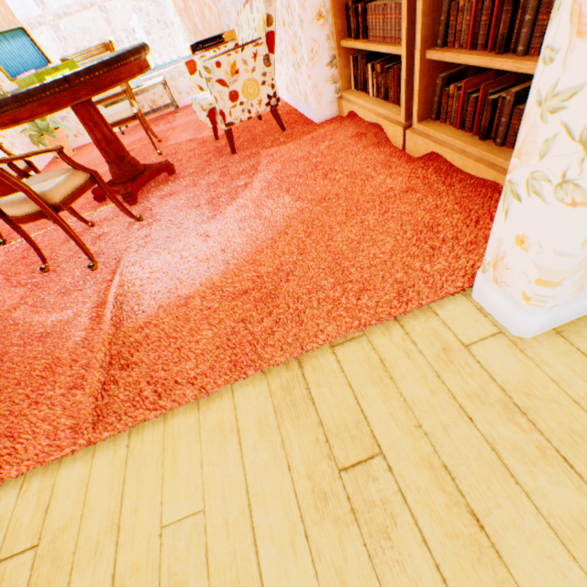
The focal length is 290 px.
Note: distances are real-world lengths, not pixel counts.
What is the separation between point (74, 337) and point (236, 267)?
1127 millimetres

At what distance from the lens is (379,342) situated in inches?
53.7

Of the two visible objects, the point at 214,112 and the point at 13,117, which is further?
the point at 214,112

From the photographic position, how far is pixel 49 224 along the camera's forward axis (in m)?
3.45

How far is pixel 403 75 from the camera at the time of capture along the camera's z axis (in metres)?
2.14

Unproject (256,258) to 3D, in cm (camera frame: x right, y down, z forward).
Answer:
(-25, -24, 199)

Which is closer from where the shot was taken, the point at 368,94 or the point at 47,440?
the point at 47,440

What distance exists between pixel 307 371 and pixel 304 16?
131 inches

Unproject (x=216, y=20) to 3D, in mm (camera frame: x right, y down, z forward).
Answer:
(-1389, -4950, 5324)

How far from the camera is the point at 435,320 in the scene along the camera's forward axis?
1.37 metres

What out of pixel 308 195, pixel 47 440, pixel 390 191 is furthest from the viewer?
pixel 308 195

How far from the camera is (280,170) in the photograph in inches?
113

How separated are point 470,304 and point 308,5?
10.3 feet

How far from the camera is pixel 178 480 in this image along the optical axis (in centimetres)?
118

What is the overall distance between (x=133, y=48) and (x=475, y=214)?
2963 mm

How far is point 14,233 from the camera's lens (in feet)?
11.5

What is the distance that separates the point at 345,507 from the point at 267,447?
1.16 ft

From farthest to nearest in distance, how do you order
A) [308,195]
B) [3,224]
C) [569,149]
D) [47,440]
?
[3,224] → [308,195] → [47,440] → [569,149]

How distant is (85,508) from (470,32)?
2979 millimetres

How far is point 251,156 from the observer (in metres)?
3.26

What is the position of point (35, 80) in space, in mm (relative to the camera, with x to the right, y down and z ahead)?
(-2266, -1872, 2576)

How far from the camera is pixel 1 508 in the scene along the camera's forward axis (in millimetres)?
1285

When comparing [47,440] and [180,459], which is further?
[47,440]
